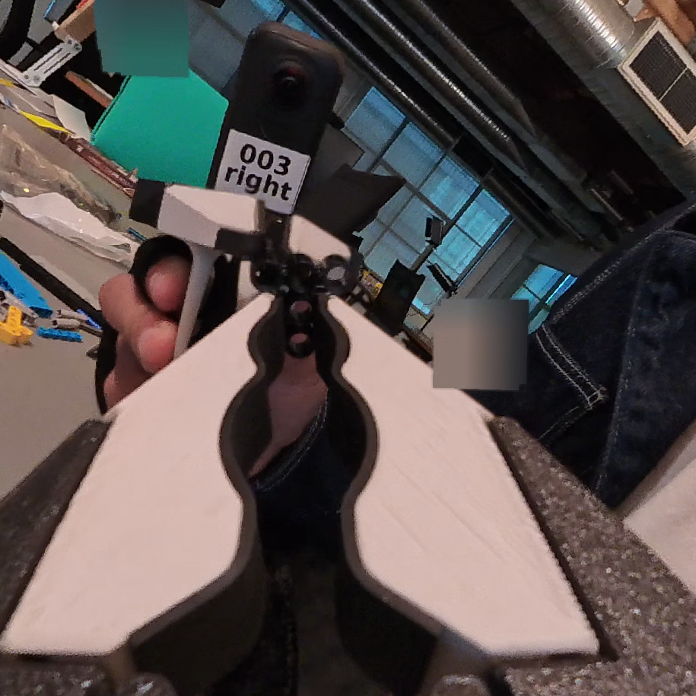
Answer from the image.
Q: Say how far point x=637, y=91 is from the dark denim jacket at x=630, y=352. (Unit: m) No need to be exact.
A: 4.01 metres
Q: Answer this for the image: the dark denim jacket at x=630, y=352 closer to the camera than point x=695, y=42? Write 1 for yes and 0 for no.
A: 1
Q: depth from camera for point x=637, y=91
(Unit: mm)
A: About 3737 millimetres from the camera.
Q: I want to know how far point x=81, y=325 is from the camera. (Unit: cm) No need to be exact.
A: It's 45 centimetres away.
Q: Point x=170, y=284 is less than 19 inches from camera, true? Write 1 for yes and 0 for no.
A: 1
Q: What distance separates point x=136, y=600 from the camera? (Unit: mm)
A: About 66 millimetres.
